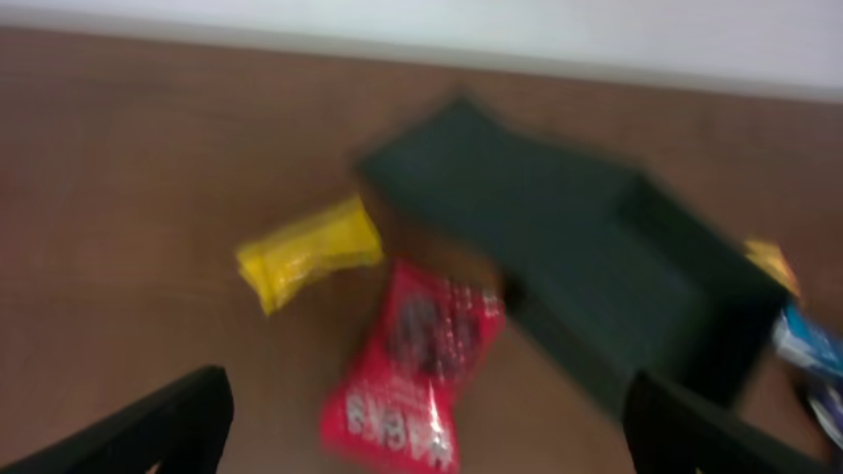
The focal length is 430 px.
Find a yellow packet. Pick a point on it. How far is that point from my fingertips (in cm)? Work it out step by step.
Where the fingertips would meet: at (420, 388), depth ~ 9.5 cm
Yellow packet: at (329, 242), depth ~ 40.0 cm
Ahead = object depth - fingertip depth = 40.0 - 9.5 = 30.5 cm
Right of the fingertips ~ -8.8 cm
Down from the fingertips ~ -2.9 cm
Total distance = sqrt(ahead**2 + right**2 + down**2) = sqrt(30.5**2 + (-8.8)**2 + (-2.9)**2) = 31.9 cm
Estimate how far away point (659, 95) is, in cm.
60.9
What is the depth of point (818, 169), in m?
0.593
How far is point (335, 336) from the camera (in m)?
0.389
